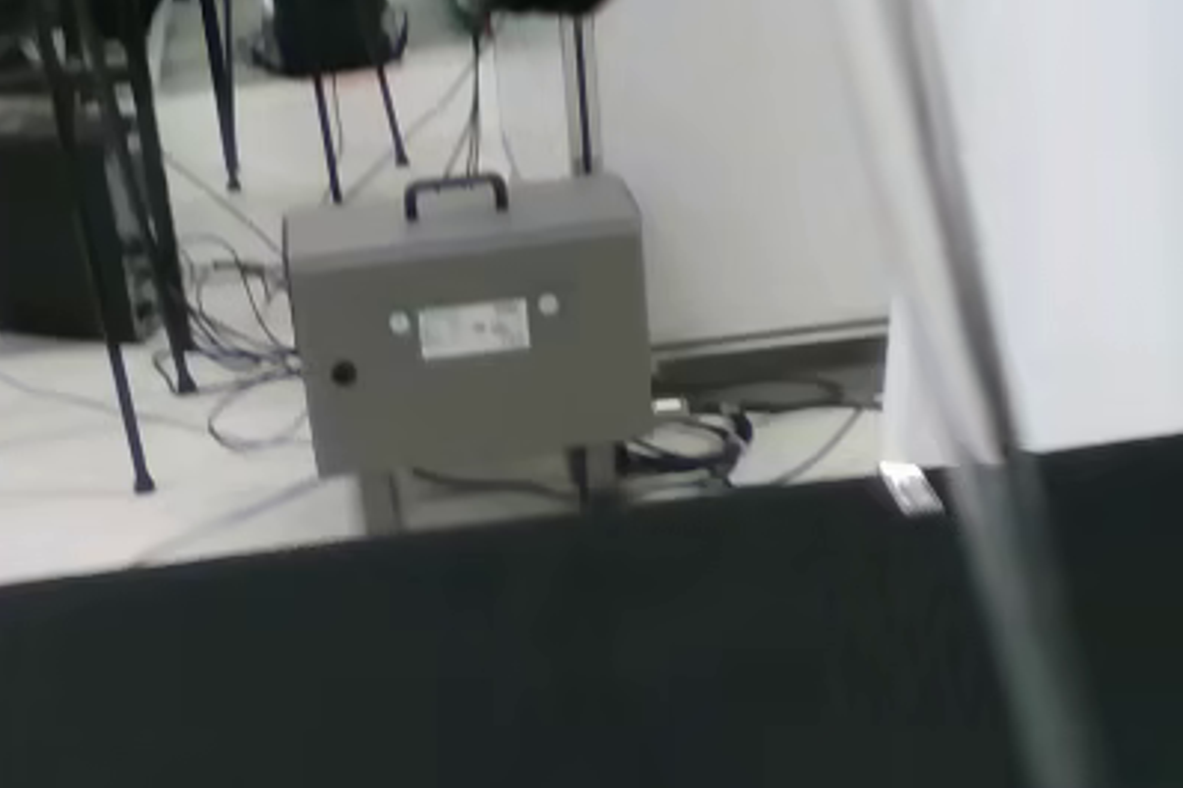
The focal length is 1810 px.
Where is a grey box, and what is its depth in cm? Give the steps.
Location: (474, 325)
Edge pixels: (297, 338), (643, 304)
Span in the image = √((643 − 297)² + (338 − 304)²) = 348 px
True span ≈ 44.4 cm
Distance from the camera = focal length × true span ÷ span in the image = 1810 × 44.4 ÷ 348 = 230.9 cm
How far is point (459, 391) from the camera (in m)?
2.331
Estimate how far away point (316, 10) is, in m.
4.252
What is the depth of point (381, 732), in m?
0.688
